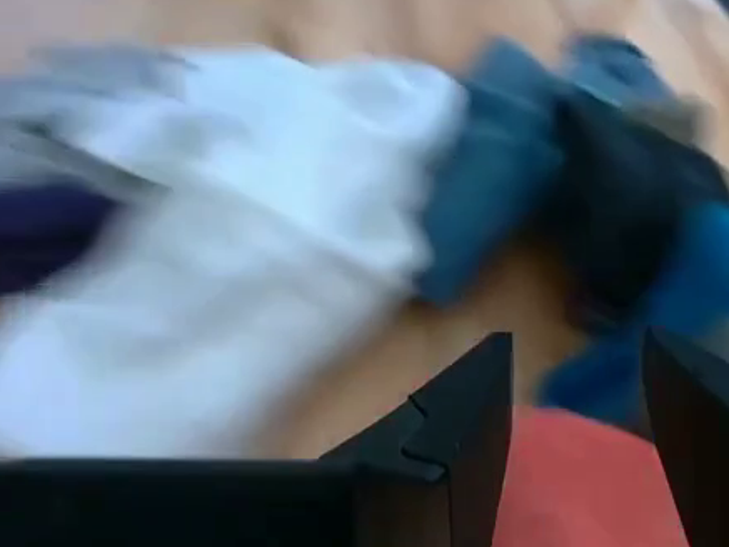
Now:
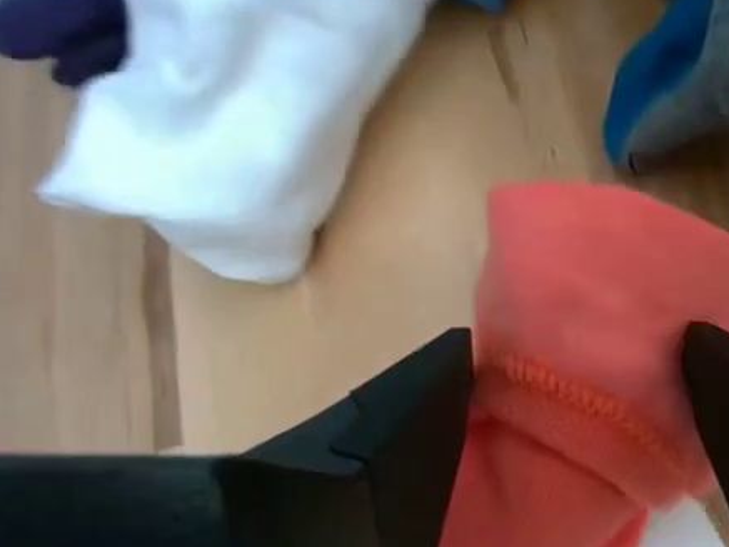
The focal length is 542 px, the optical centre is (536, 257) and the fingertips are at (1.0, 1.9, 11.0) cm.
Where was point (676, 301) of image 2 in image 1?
out of view
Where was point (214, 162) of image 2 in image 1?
[152, 410]
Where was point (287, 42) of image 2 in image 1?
[274, 307]
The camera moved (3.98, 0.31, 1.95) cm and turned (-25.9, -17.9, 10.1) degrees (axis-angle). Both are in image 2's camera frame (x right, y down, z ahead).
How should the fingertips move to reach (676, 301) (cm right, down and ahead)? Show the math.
Same point in image 1: out of view, so can't triangulate
Depth ≈ 10.4 cm
Right of the camera = (x - centre x) * depth / focal length = (676 - 536) * 10.4 / 542 = 2.7 cm
Down from the camera = (y - centre y) * depth / focal length = (301 - 257) * 10.4 / 542 = 0.8 cm
From the fingertips = (right, down, depth) - fingertips = (2.7, 0.8, 10.4) - (1.0, 1.9, 11.0) = (1.7, -1.1, -0.6) cm
Between the fingers? maybe
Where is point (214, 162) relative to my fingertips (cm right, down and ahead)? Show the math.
Same point in image 1: (152, 410)
Lens distortion: small
With the camera's turn undone = (152, 410) rotated by (25.9, 17.9, -10.1) degrees = (382, 196)
Disparity in x = 382 - 214 = 168 px
Pixels from centre = 382 - 536 = -154 px
Depth = (focal length * move right - pixels from centre * move ahead) / disparity = (542 * 3.98 - (-154) * 1.95) / 168 = (2157.16 - (-300.3)) / 168 = 2457.46 / 168 = 14.6 cm
Right of the camera = (x - centre x) * depth / focal length = (214 - 536) * 14.6 / 542 = -8.7 cm
Down from the camera = (y - centre y) * depth / focal length = (162 - 257) * 14.6 / 542 = -2.6 cm
From the fingertips = (right, down, depth) - fingertips = (-8.7, -2.6, 14.6) - (1.0, 1.9, 11.0) = (-9.7, -4.5, 3.6) cm
Between the fingers? no
